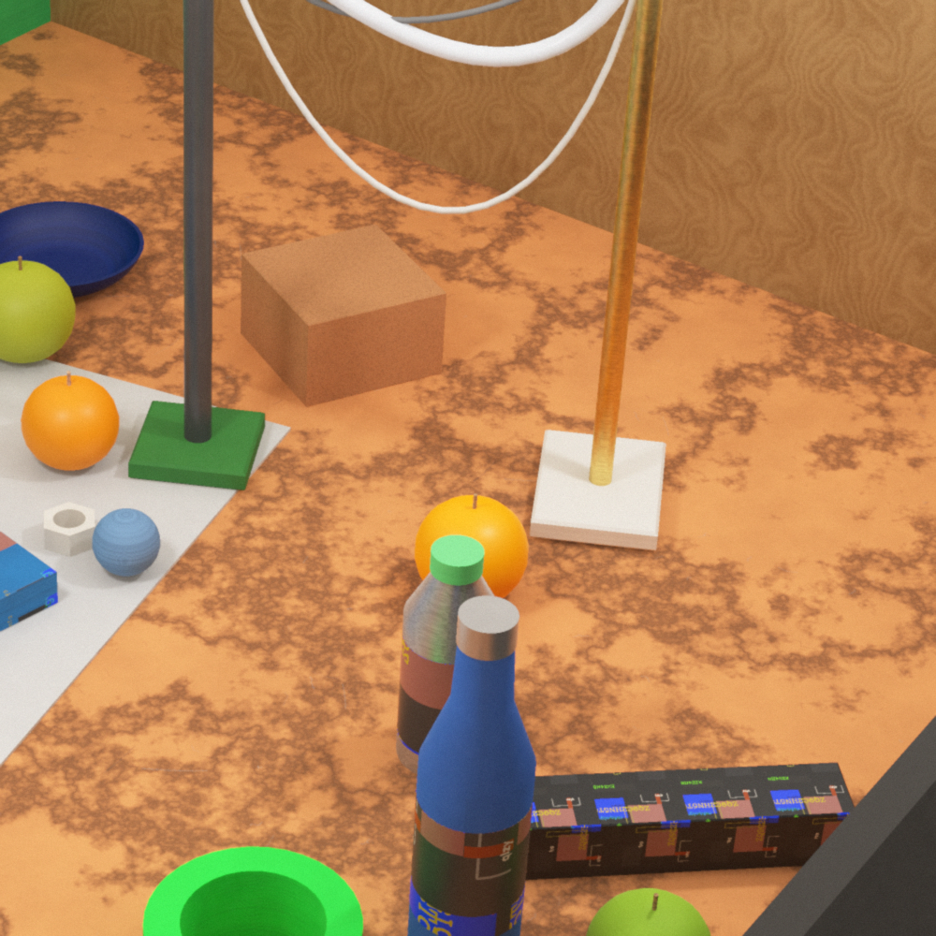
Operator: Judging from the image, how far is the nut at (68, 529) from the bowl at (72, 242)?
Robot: 39 cm.
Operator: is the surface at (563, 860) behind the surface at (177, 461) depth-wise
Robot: Nope.
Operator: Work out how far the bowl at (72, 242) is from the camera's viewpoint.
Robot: 204 cm.
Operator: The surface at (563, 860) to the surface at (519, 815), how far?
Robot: 14 cm.
